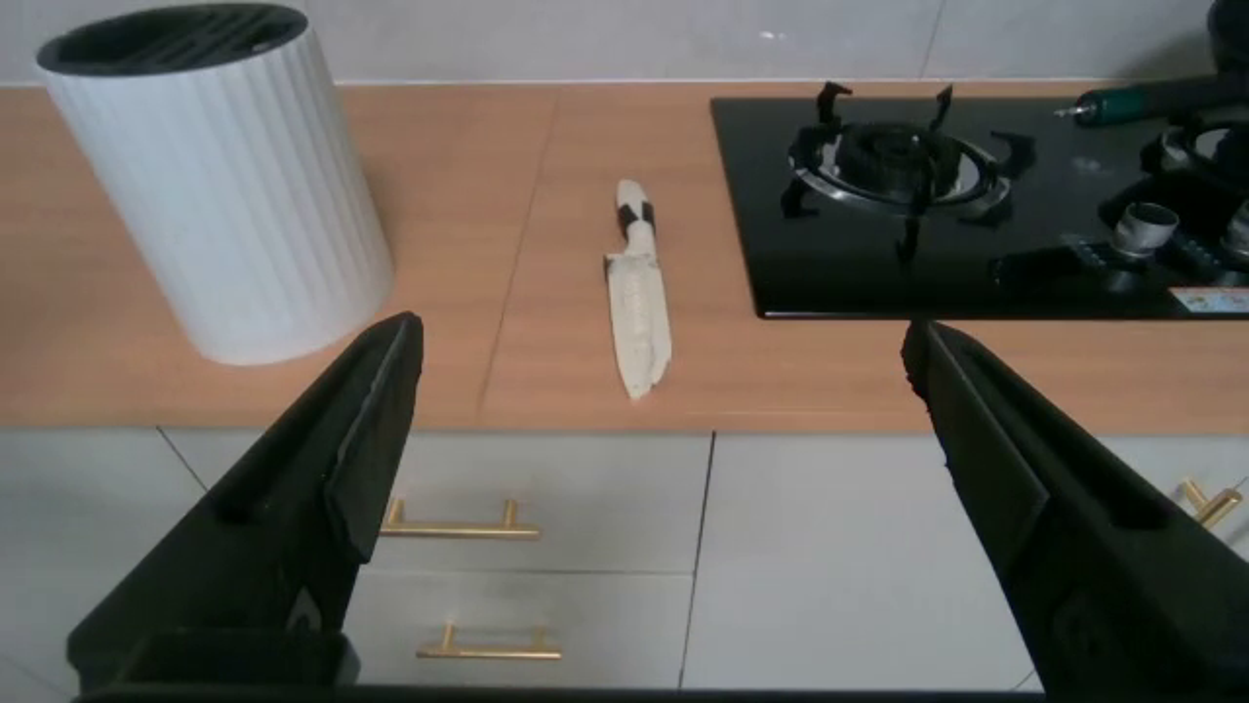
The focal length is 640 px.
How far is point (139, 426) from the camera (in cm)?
42.3
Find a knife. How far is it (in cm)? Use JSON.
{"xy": [639, 311], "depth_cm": 47.2}
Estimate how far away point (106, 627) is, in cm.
6.7
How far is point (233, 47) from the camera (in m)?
0.360
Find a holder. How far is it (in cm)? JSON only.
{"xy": [217, 176], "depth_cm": 35.6}
